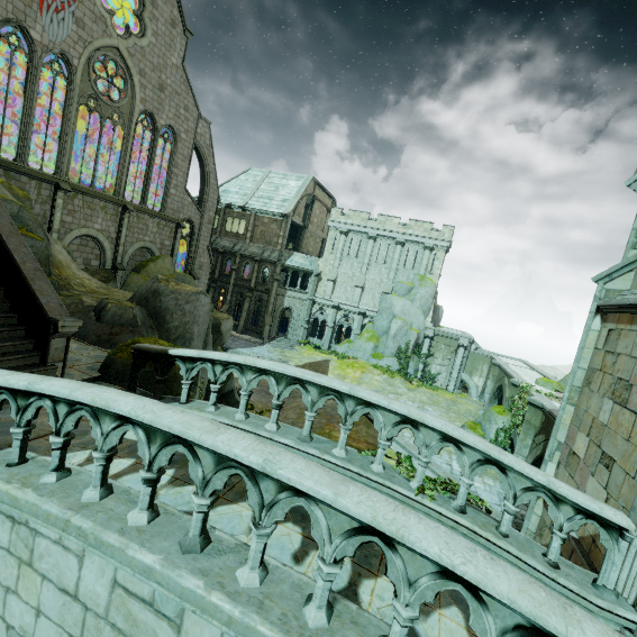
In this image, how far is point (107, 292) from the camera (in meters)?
15.6

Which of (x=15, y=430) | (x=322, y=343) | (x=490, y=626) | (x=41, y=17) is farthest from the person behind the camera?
(x=322, y=343)

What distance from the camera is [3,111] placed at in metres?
18.8

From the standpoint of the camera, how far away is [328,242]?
42.8 meters

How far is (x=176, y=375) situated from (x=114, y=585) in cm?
587

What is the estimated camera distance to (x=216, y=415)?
6.88 meters

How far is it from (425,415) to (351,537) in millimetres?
3128

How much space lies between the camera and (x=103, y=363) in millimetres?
8983

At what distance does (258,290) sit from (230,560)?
38501 millimetres

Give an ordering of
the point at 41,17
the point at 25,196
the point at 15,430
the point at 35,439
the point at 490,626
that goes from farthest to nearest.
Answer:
the point at 41,17 → the point at 25,196 → the point at 35,439 → the point at 15,430 → the point at 490,626

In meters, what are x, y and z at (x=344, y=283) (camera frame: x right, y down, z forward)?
(2.99, -4.10, 41.98)

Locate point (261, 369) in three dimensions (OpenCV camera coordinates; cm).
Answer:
(-107, 94, 669)

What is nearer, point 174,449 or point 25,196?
point 174,449

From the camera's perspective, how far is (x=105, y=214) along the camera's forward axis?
25146 millimetres

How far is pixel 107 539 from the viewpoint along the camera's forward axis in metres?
3.46

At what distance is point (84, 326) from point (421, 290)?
1287 inches

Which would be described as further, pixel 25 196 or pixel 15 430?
pixel 25 196

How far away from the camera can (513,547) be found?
17.2ft

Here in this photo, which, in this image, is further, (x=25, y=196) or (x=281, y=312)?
(x=281, y=312)

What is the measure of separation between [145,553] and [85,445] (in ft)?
10.7

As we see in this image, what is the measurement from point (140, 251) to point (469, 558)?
31465mm

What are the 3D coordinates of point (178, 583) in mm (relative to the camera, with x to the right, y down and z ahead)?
(-1245, 2344, 3180)

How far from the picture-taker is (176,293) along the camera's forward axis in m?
12.9
